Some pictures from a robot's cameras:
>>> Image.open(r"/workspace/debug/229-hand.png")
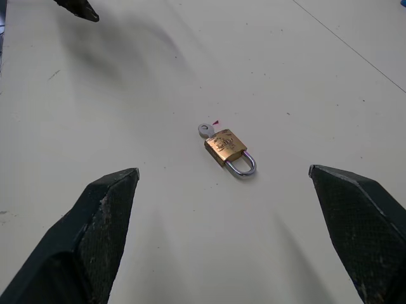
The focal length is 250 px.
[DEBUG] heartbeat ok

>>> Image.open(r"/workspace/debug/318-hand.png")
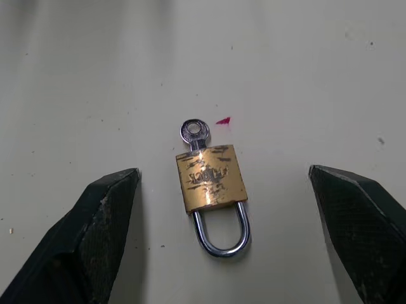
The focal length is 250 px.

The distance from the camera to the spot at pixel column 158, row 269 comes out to 90 mm.
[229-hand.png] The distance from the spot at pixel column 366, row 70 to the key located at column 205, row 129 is 214 mm.
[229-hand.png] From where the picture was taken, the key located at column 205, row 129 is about 197 mm away.
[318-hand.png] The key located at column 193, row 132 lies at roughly 109 mm from the camera.
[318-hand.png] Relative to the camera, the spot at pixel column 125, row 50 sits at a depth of 132 mm.
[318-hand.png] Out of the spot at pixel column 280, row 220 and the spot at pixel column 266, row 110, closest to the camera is the spot at pixel column 280, row 220.
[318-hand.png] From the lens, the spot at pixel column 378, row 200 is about 65 mm away.
